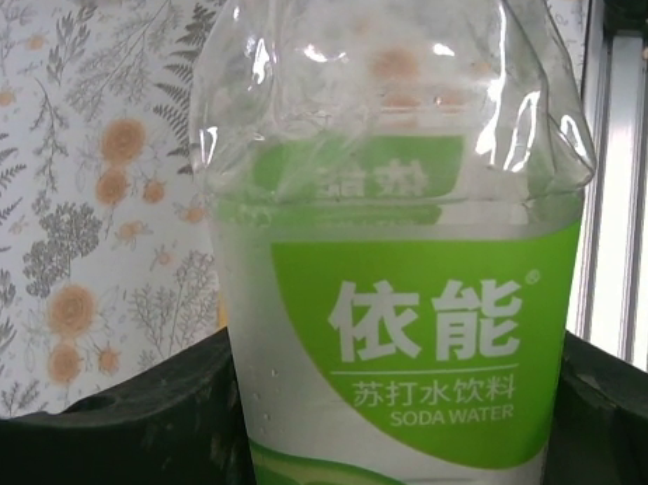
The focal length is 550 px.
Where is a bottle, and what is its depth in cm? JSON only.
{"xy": [393, 157], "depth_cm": 6.9}
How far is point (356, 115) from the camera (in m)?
0.070
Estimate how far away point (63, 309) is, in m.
0.444
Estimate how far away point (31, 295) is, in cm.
45.0
